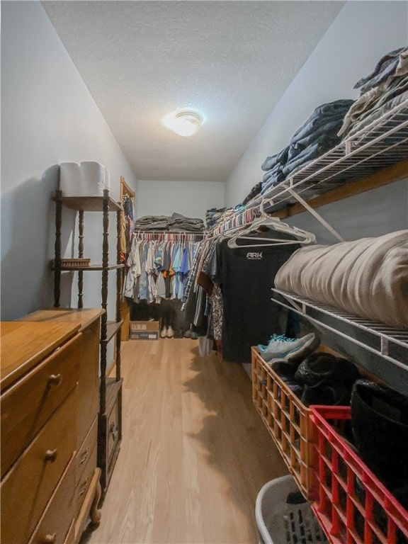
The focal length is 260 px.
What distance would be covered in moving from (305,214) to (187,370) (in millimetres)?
1913

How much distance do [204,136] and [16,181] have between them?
1986 millimetres

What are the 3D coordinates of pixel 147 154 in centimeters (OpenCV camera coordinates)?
(-68, -141, 312)

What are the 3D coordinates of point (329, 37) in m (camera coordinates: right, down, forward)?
(0.66, -1.23, 1.36)

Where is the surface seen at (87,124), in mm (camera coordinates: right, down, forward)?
(-850, -1077, 1885)

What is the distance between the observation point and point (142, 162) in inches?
134

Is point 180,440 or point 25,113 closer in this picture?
point 25,113

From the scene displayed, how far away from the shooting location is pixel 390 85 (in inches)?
28.3

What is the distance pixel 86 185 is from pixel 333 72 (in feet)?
4.63

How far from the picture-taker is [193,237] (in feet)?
12.6

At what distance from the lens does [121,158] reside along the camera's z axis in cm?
299

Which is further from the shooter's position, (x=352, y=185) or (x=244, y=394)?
(x=244, y=394)

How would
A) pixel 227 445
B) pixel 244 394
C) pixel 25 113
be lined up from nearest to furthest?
1. pixel 25 113
2. pixel 227 445
3. pixel 244 394

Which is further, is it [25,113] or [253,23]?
[253,23]

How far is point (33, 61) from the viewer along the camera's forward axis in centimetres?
119

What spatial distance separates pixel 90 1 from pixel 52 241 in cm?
117

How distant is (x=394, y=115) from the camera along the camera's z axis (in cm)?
68

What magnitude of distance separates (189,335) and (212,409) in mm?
1788

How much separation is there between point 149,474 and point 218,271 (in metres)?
1.17

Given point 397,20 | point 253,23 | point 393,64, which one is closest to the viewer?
point 393,64

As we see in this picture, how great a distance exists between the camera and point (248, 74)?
1703 millimetres

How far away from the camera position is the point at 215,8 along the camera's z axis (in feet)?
4.10

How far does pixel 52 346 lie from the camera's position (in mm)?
627
